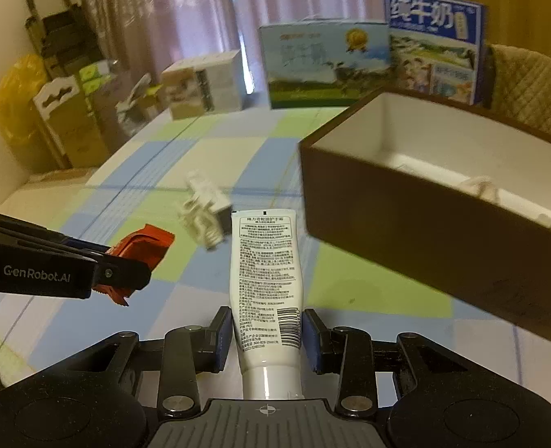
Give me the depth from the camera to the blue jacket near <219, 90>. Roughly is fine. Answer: This photo doesn't show any blue jacket.
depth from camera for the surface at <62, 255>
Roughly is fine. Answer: It's about 104 mm away.
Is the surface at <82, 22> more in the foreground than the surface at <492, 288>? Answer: Nope.
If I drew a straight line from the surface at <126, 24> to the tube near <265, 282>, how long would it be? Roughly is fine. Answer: Best guess: 2022 mm.
